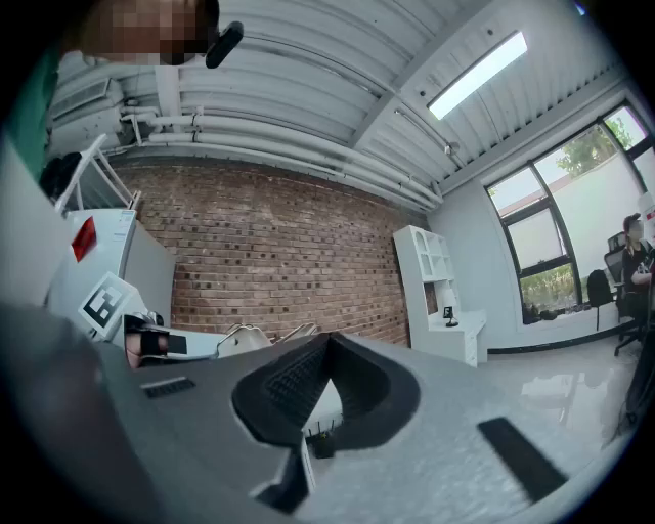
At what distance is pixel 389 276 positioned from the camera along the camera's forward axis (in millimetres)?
1688

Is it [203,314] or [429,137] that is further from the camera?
[429,137]

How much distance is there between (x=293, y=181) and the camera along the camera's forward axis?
1486 mm

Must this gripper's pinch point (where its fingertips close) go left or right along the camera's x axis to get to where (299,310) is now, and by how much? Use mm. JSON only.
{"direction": "left", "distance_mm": 240}

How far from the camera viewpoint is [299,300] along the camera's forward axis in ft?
3.82

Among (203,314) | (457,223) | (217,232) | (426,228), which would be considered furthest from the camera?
(426,228)

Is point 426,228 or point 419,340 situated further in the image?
point 426,228

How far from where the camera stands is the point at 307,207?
1467mm

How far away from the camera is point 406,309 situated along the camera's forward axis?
5.487 feet

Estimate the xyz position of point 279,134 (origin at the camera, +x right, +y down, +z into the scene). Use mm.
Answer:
(-433, -1023, 1065)

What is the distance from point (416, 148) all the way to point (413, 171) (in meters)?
0.44

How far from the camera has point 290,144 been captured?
1.27 m

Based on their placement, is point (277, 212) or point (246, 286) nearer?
point (246, 286)

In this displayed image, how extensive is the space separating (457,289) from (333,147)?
8.506ft

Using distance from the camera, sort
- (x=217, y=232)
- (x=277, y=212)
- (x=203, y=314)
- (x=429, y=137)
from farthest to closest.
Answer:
(x=429, y=137), (x=277, y=212), (x=217, y=232), (x=203, y=314)

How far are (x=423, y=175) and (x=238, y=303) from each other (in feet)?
9.74

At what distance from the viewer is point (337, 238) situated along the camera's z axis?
1509 mm

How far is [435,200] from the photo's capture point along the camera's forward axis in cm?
215.0

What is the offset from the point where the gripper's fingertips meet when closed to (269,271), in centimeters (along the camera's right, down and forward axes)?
(-46.3, 6.5, 101.9)

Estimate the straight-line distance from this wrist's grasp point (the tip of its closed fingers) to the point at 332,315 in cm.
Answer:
122.3

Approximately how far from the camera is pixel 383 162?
1.89 metres

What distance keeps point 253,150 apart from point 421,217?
8.976 ft

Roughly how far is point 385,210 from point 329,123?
1.31m

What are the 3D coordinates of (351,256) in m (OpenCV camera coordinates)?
(0.200, 0.001, 1.524)

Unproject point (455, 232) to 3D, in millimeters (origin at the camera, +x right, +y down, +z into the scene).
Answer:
(2042, -384, 2121)

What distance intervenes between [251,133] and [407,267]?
2.04 metres

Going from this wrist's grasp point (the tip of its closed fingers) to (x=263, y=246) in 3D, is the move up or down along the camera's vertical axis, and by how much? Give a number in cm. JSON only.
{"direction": "up", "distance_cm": 13.3}
